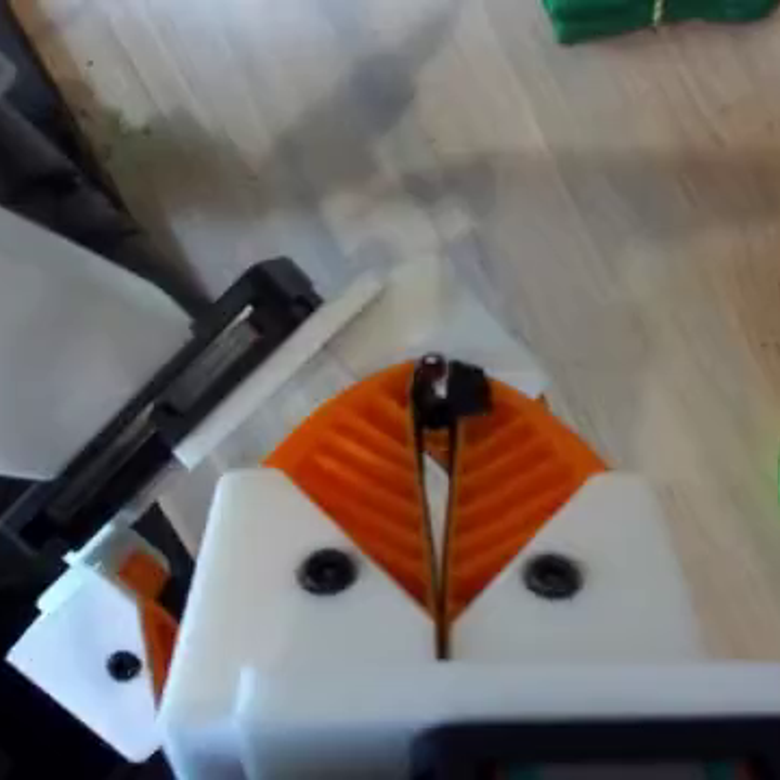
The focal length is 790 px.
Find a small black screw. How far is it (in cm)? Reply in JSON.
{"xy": [330, 566], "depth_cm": 14.2}
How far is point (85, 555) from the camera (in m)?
0.236
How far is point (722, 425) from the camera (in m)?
0.392
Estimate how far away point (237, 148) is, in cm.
38.5
